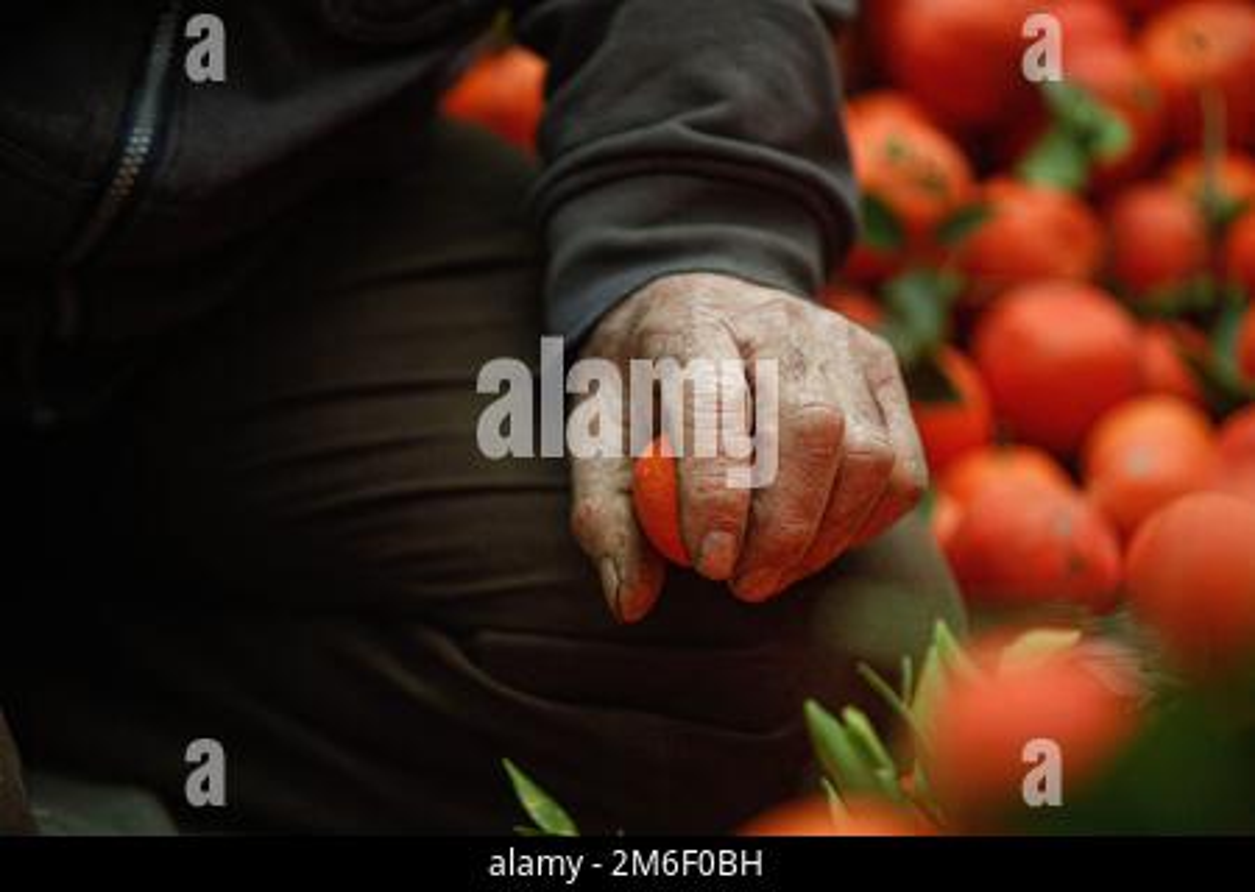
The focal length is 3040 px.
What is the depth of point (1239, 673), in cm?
94.1
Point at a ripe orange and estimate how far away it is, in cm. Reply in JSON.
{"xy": [1016, 720], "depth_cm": 103.3}
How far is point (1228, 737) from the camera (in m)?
0.951
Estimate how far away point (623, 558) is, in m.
1.511
